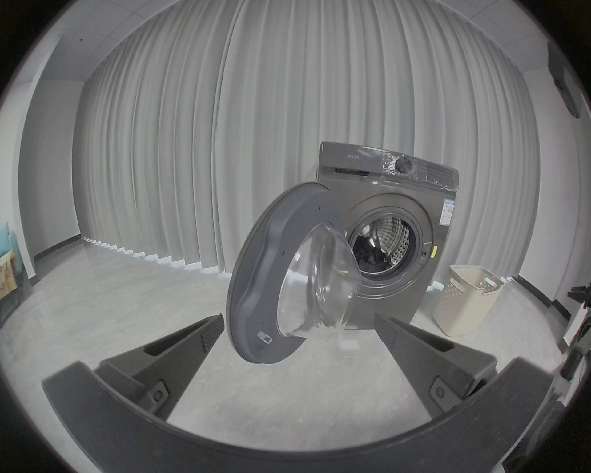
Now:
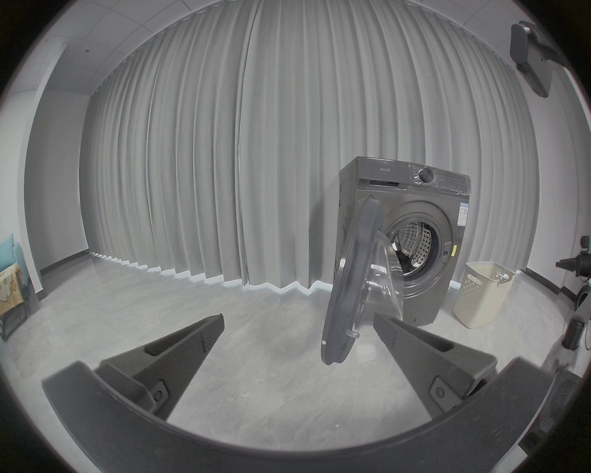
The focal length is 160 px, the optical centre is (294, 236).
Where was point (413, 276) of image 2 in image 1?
[384, 276]
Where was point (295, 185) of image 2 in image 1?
[271, 172]
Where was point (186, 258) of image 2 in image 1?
[167, 244]
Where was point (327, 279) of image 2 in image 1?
[303, 270]
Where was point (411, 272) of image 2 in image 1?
[383, 272]
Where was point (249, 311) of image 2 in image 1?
[221, 299]
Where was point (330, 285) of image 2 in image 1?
[305, 277]
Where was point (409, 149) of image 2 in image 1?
[396, 140]
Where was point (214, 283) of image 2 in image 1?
[192, 270]
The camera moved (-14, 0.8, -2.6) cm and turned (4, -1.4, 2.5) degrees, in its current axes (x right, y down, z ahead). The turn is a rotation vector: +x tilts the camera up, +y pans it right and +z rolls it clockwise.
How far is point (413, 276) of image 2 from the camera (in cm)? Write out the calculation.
In image 1: (384, 276)
Lens distortion: too large to triangulate
Estimated depth: about 66.0 cm
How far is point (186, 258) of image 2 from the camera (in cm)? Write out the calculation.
In image 1: (167, 244)
Lens distortion: too large to triangulate
Estimated depth: about 119.8 cm
